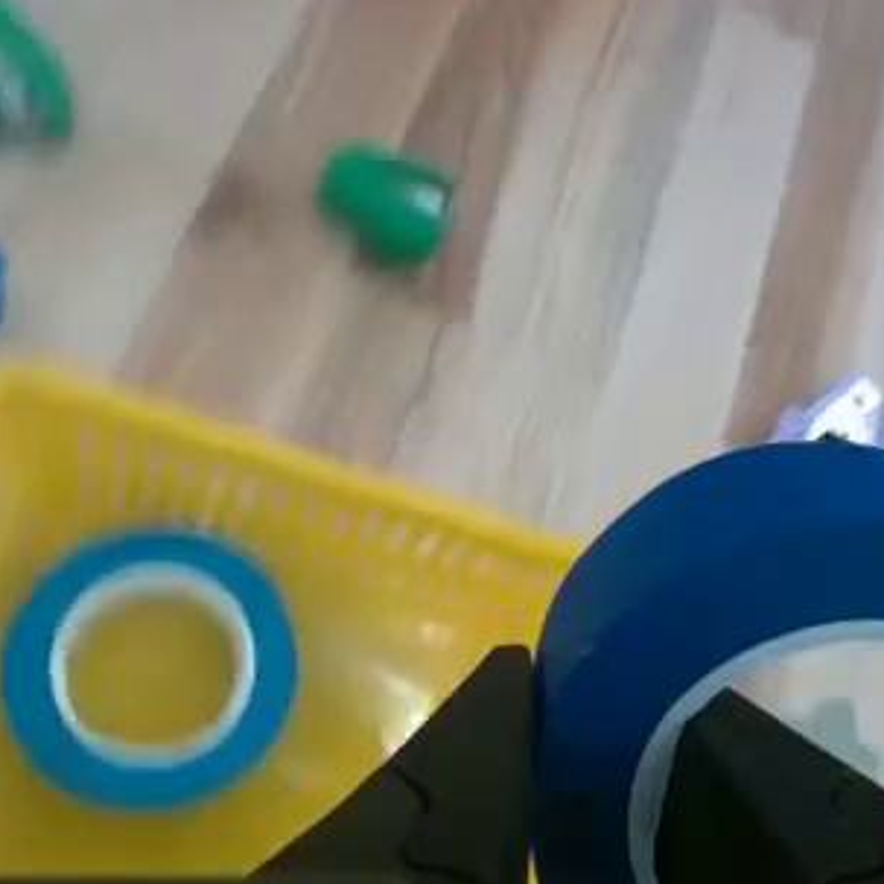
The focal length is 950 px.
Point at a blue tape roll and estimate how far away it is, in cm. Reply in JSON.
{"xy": [126, 774], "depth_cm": 19.8}
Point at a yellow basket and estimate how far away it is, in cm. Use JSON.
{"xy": [418, 579], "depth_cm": 23.8}
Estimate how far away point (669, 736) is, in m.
0.09
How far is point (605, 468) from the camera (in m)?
0.29
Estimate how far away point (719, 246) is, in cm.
33.1
